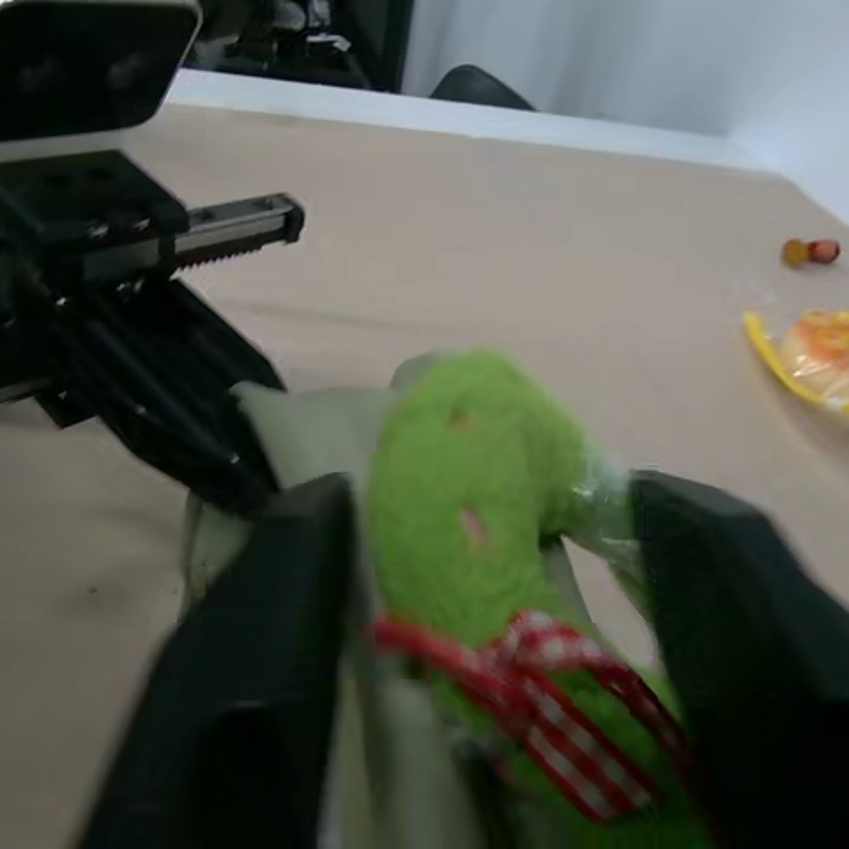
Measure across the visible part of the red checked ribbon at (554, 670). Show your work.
Physical size ~ 1.4 cm
Edges: (504, 732), (583, 637)
Size in the image = sqrt((583 - 504)**2 + (732 - 637)**2) = 124 px
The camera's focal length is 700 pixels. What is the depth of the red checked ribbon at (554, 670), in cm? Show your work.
Distance = focal length * physical size / size in the image = 700 * 1.4 / 124 = 7.9 cm
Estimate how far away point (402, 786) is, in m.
0.090
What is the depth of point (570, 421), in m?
0.120
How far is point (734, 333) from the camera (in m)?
0.495
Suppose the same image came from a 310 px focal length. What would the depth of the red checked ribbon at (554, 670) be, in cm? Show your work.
Distance = focal length * physical size / size in the image = 310 * 1.4 / 124 = 3.5 cm
